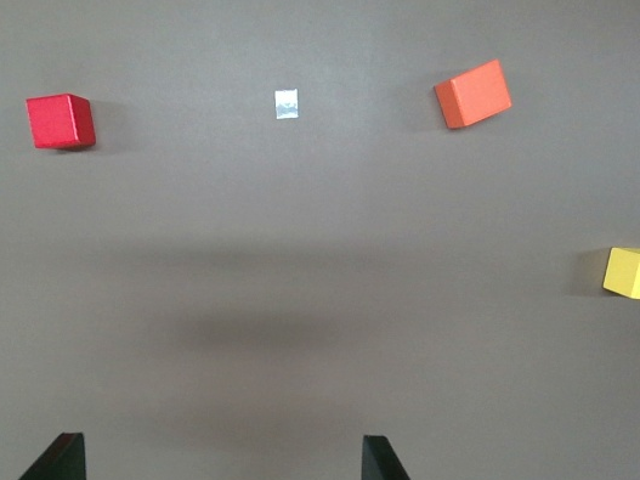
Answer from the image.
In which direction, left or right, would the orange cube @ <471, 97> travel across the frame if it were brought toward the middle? left
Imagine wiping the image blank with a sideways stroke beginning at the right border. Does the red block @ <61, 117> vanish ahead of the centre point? no
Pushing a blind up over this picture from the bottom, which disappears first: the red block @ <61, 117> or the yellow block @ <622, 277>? the yellow block
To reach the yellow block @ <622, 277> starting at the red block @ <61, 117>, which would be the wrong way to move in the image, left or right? left
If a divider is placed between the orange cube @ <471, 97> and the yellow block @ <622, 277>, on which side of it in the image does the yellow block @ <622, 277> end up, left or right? right
